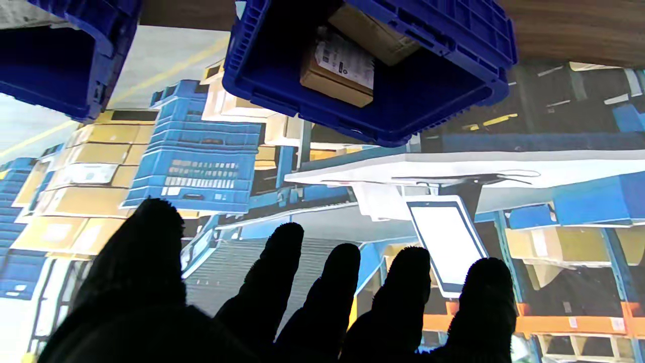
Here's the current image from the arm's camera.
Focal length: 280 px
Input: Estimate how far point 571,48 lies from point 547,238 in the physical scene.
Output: Approximately 29.0 cm.
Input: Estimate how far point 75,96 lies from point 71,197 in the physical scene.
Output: Approximately 16.8 cm.
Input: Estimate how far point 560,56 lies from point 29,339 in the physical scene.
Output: Approximately 82.8 cm.
